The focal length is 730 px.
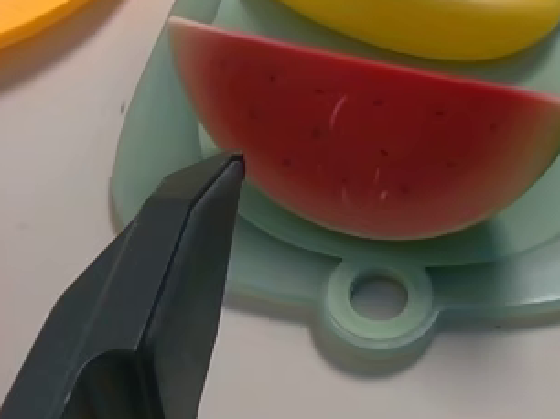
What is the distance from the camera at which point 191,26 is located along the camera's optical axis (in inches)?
8.82

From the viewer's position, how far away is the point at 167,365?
0.296 ft

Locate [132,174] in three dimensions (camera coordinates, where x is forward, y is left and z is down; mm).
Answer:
(282, 54, -14)

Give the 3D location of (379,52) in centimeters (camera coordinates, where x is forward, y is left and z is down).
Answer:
(31.0, -4.3, -6.9)

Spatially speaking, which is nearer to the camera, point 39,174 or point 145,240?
point 145,240

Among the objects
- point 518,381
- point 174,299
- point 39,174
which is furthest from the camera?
point 39,174

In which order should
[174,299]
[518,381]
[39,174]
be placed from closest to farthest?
[174,299], [518,381], [39,174]

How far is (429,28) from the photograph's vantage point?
0.295m

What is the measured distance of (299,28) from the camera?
0.321m

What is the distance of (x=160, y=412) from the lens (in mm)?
90

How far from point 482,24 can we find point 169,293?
9.37 inches

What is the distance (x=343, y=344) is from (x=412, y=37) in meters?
0.140

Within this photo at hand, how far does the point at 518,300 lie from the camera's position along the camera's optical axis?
22.0cm

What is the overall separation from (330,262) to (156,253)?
0.477ft

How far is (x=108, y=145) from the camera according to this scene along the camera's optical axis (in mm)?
297

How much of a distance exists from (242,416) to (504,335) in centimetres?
8.1

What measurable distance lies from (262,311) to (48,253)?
8.4 cm

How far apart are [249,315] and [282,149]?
54mm

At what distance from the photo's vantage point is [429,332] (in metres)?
0.218

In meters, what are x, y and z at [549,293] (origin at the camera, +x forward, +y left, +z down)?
(0.220, -0.084, 0.027)

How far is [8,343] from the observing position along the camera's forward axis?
0.816ft

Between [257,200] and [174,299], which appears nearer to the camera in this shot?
[174,299]

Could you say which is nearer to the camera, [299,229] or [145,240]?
[145,240]
